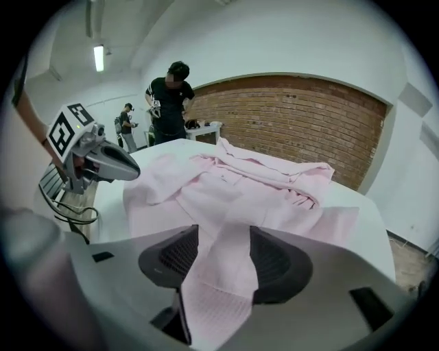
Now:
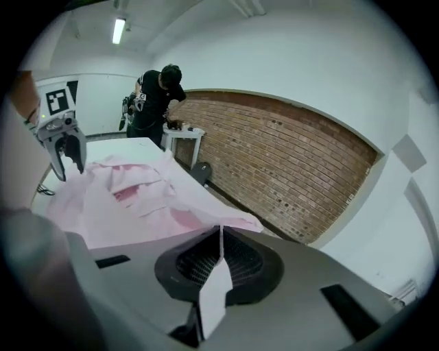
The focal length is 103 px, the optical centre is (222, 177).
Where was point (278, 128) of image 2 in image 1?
[293, 101]
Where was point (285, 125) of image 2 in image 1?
[299, 97]
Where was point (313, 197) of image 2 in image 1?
[341, 158]
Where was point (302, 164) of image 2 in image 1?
[324, 129]
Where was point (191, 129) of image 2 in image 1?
[207, 124]
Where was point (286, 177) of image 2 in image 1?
[313, 145]
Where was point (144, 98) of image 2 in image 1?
[158, 104]
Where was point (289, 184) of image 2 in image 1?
[317, 150]
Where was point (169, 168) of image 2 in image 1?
[235, 151]
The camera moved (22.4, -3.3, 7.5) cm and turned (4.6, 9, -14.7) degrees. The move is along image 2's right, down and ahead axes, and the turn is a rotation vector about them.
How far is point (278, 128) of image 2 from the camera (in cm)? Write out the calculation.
Same point in image 1: (293, 101)
Lens distortion: too large to triangulate
Depth by eye ≈ 95.1 cm
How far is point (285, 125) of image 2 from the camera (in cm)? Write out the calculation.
Same point in image 1: (299, 97)
Lens distortion: too large to triangulate
Depth by eye ≈ 90.2 cm
